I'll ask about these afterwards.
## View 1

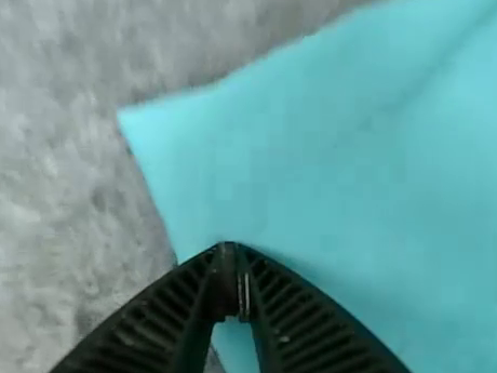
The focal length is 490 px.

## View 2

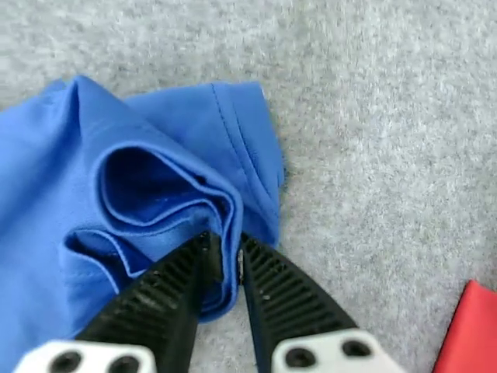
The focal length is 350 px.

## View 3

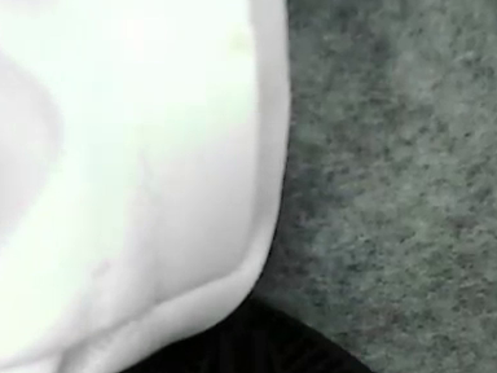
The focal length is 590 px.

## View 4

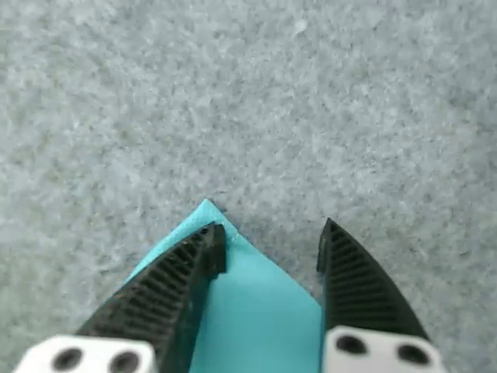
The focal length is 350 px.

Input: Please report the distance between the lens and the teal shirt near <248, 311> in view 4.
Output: 4.9 inches
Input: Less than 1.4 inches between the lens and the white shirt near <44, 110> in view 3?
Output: no
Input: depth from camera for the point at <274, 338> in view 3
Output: 4.3 inches
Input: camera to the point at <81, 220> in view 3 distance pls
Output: 2.7 inches
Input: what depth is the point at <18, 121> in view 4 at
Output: 5.0 inches
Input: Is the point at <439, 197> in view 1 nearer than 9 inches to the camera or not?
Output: yes
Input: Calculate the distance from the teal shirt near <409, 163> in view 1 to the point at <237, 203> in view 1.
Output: 2.0 inches
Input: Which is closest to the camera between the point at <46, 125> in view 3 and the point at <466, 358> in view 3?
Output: the point at <46, 125> in view 3
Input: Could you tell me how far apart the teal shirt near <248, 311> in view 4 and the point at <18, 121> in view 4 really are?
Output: 4.2 inches
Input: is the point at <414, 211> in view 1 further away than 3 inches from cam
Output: yes
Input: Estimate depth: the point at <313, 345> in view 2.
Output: 2.9 inches
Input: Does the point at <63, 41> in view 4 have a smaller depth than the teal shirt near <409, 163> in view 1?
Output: yes
